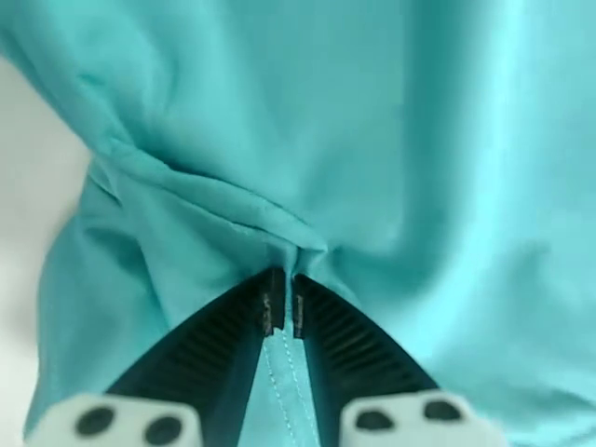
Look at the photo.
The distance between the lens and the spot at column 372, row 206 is 12.4 cm.
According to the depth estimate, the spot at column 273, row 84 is 10.9 cm from the camera.
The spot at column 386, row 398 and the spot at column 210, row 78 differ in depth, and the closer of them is the spot at column 386, row 398.
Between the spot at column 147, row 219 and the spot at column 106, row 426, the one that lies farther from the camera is the spot at column 147, row 219.
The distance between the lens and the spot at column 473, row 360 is 14.8 cm.
